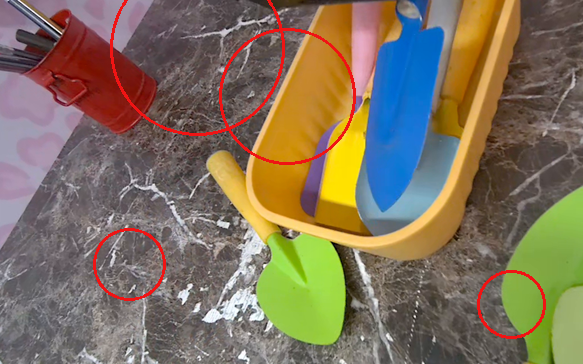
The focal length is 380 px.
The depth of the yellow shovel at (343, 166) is 11.8 inches.
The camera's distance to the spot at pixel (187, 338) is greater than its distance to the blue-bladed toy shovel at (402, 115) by 4.7 inches.
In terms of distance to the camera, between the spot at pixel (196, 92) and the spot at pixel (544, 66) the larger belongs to the spot at pixel (196, 92).
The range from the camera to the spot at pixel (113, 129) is 23.6 inches.
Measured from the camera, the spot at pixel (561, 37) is 10.3 inches away.
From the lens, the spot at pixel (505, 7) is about 8.7 inches away.
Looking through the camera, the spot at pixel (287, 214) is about 11.6 inches away.
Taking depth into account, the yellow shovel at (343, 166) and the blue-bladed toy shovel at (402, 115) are 3.0 inches apart.
